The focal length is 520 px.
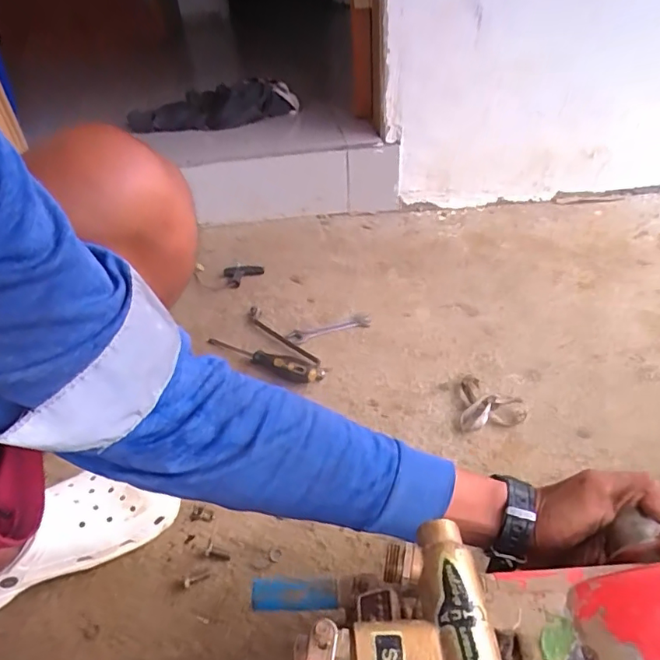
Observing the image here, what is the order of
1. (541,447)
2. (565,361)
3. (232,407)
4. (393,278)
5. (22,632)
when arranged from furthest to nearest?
(393,278), (565,361), (541,447), (22,632), (232,407)

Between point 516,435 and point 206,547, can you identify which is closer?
point 206,547

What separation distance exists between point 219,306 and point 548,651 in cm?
75.2

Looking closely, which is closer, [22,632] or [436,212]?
[22,632]

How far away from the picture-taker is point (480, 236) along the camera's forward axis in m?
1.111

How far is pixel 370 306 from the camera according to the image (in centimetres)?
92.7

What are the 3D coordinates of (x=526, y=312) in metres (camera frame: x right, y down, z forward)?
(0.344, -0.031, 0.902)

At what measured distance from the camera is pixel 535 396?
29.50 inches

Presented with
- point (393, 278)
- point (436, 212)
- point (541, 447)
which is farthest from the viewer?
point (436, 212)

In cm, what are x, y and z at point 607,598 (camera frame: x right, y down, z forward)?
(16.6, 16.1, 30.8)

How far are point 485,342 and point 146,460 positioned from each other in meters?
0.641

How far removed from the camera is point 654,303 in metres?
0.932

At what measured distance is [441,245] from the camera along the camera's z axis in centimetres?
109.6

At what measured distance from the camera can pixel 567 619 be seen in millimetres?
306

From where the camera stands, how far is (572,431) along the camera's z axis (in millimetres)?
702

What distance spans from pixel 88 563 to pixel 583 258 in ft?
3.448

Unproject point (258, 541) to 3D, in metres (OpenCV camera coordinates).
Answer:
(-0.082, 0.242, 0.589)

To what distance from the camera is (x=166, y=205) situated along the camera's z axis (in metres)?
0.338

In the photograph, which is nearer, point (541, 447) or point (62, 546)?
point (62, 546)

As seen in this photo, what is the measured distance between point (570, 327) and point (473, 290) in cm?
17.8

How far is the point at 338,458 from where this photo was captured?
14.69 inches

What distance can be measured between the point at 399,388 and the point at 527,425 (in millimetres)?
183

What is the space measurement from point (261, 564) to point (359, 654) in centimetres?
36.1
